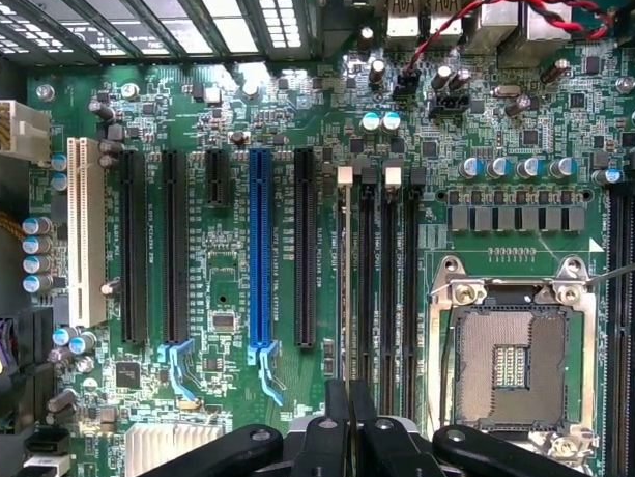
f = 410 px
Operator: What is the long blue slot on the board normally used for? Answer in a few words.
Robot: Plugging in an expansion card
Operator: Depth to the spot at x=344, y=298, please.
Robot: The depth is 19.0 cm.
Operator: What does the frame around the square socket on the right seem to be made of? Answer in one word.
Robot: Metal
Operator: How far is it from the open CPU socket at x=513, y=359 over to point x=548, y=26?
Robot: Around 14.2 cm.
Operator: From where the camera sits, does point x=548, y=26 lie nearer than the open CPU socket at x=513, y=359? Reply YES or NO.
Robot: YES.
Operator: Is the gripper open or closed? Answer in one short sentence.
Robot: The gripper is closed or very nearly closed.
